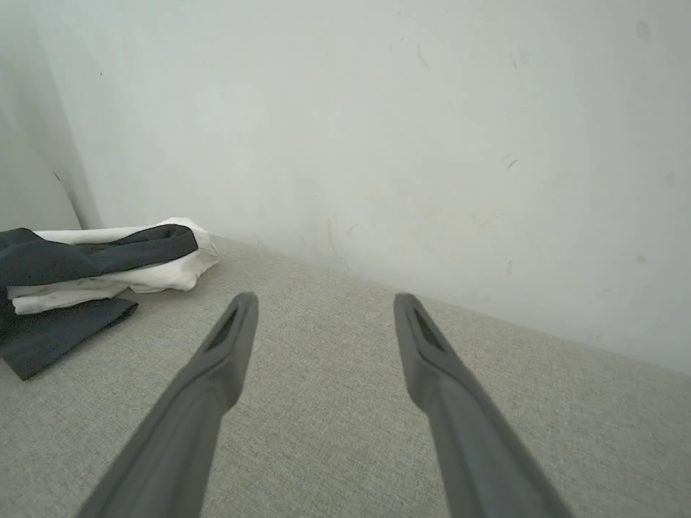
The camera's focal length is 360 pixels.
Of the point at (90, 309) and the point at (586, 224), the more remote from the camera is the point at (586, 224).
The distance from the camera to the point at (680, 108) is 32 centimeters.
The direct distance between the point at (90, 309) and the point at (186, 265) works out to 9 centimeters.
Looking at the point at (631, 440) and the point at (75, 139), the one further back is the point at (75, 139).
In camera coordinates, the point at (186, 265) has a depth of 35 centimeters.
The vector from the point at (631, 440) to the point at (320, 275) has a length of 30 centimeters.
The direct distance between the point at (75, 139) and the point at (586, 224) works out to 105 centimeters.
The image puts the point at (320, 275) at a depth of 42 centimeters.
